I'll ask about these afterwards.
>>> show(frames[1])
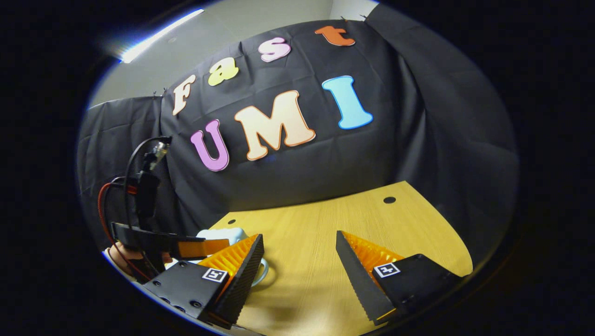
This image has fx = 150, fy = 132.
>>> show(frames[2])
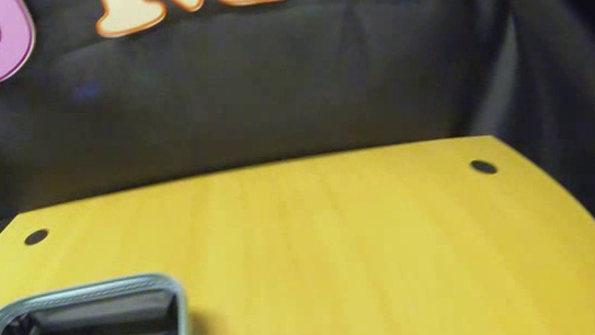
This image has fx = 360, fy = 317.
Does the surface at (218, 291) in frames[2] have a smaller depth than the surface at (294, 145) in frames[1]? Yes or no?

yes

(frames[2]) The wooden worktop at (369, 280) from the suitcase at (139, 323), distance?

about 267 millimeters

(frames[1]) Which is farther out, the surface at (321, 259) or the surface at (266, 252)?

the surface at (266, 252)

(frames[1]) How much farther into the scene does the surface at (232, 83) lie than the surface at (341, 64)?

about 126 millimeters

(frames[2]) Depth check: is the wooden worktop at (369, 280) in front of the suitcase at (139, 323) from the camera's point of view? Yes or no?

no

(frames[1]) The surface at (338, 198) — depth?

about 736 millimeters

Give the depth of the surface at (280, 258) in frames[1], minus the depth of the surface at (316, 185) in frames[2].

-176 millimeters

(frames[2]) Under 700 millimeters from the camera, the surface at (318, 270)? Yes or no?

yes

